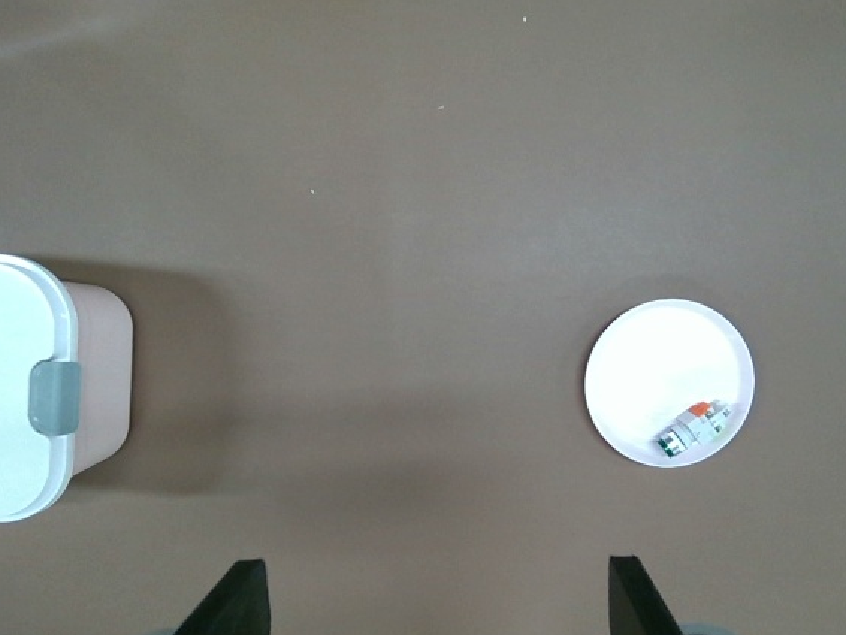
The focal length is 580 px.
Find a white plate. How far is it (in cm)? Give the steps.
Location: (671, 354)
Edges: (609, 443), (729, 322)
Size in pixels = √((729 − 609)² + (443 − 322)²) = 170 px
Physical size ≈ 18.5 cm
Depth = focal length × physical size ÷ size in pixels = 580 × 18.5 ÷ 170 = 63.1 cm
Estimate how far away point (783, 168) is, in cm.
62.5
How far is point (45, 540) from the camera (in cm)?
67.4
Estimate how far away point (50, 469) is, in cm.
50.8
